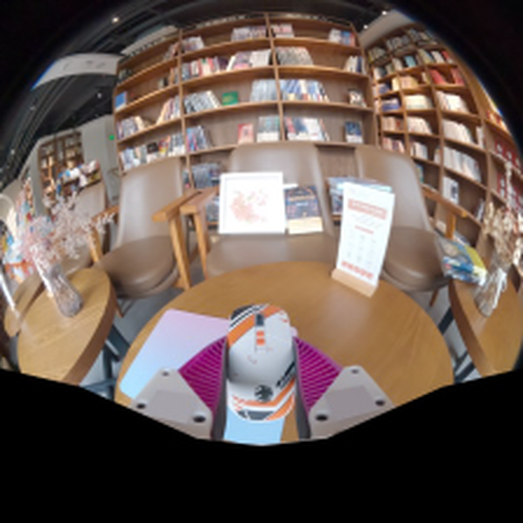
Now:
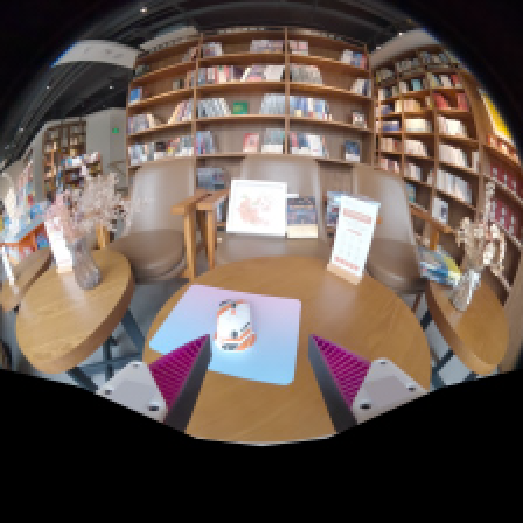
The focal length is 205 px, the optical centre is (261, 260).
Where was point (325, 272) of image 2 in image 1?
[331, 281]
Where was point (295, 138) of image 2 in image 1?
[291, 124]
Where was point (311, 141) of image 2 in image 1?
[309, 125]
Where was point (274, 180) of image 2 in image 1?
[268, 171]
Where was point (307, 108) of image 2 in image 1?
[300, 91]
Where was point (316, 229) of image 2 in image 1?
[320, 222]
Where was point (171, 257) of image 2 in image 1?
[160, 269]
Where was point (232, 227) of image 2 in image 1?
[225, 228]
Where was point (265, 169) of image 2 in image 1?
[257, 159]
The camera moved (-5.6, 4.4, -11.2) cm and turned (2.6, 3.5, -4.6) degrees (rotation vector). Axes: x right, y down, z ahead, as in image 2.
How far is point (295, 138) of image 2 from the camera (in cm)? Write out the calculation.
Same point in image 1: (291, 124)
Lens distortion: too large to triangulate
Estimated depth ≈ 161.0 cm
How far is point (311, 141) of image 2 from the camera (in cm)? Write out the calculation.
Same point in image 1: (309, 125)
Lens distortion: too large to triangulate
Estimated depth ≈ 161.1 cm
